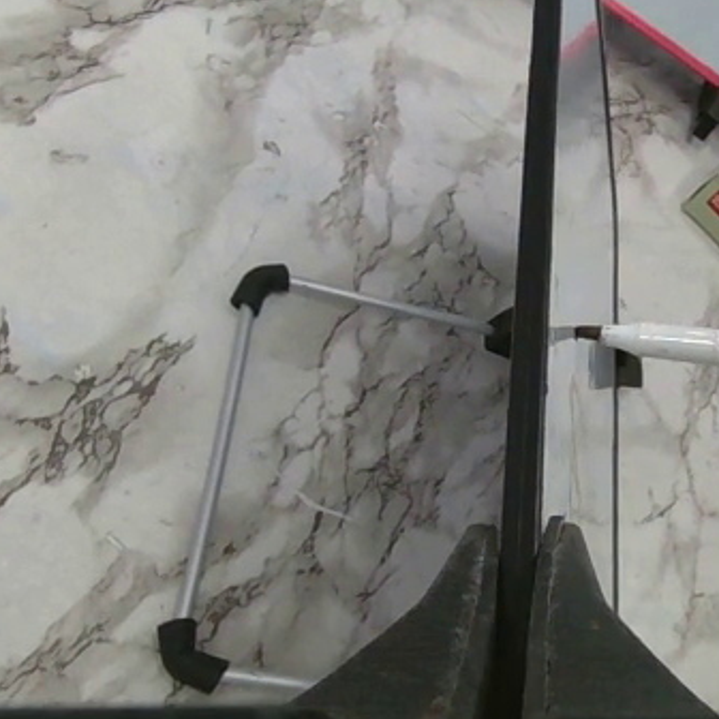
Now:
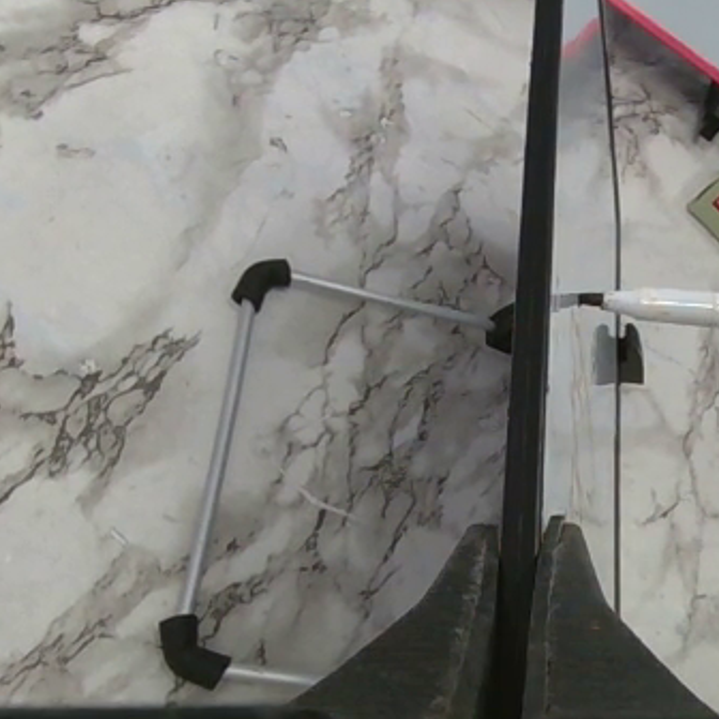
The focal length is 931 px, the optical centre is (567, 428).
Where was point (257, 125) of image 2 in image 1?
[250, 129]
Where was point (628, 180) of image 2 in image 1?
[623, 181]
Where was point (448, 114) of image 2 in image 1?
[441, 116]
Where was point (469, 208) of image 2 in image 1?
[464, 210]
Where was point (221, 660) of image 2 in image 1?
[219, 663]
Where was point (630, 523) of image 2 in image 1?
[628, 522]
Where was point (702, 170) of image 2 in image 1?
[696, 169]
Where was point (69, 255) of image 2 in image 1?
[63, 261]
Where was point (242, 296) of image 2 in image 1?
[241, 301]
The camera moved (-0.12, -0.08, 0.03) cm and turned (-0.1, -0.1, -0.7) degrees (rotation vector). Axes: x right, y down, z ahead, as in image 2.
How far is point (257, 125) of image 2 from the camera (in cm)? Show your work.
Same point in image 1: (250, 129)
Lens distortion: small
With the camera's turn undone = (250, 129) rotated by (0.1, 0.1, 0.7) degrees = (255, 124)
Disparity in x = 255 - 257 = -2 px, too small to triangulate
Estimated depth ≈ 37.9 cm
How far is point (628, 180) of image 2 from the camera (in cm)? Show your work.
Same point in image 1: (623, 181)
Lens distortion: small
With the camera's turn undone = (623, 181) rotated by (0.1, 0.1, 0.7) degrees = (628, 180)
Disparity in x = 628 - 628 = 0 px, too small to triangulate
Estimated depth ≈ 49.4 cm
